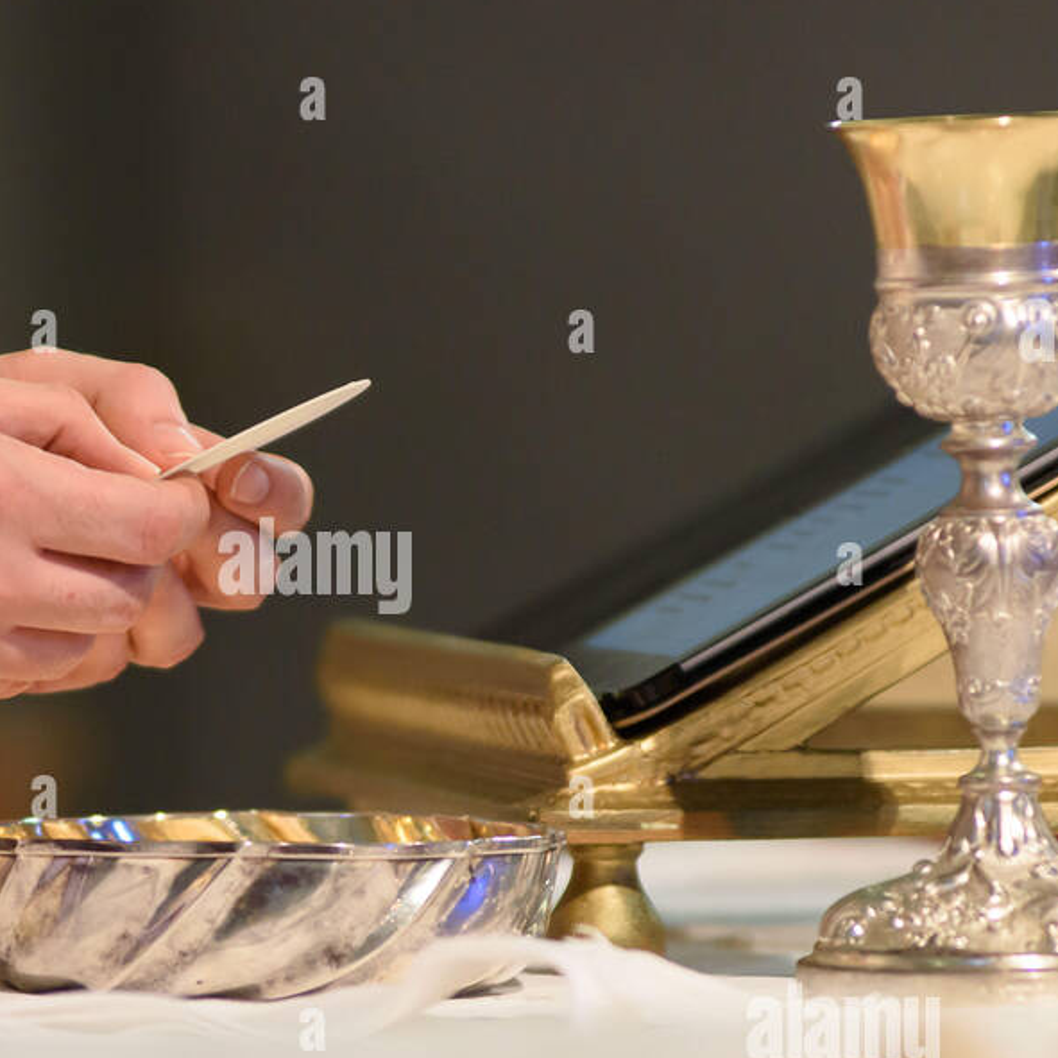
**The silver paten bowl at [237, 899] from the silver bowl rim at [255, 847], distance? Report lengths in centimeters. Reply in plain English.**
Around 1.4 cm.

